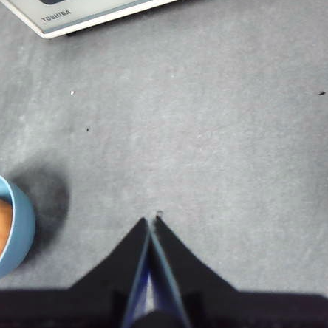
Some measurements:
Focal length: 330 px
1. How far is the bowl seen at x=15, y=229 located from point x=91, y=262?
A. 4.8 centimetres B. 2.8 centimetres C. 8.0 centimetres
C. 8.0 centimetres
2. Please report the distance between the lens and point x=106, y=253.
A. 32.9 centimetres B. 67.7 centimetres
A. 32.9 centimetres
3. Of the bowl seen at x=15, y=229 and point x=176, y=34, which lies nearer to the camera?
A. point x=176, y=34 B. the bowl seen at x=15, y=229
B. the bowl seen at x=15, y=229
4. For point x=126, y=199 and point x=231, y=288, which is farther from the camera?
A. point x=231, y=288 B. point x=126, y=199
B. point x=126, y=199
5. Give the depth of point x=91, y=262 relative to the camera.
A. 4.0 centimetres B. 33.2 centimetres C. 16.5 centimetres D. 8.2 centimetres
B. 33.2 centimetres
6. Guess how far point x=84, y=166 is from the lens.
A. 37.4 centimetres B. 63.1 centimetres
A. 37.4 centimetres
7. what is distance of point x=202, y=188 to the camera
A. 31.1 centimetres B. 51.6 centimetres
A. 31.1 centimetres
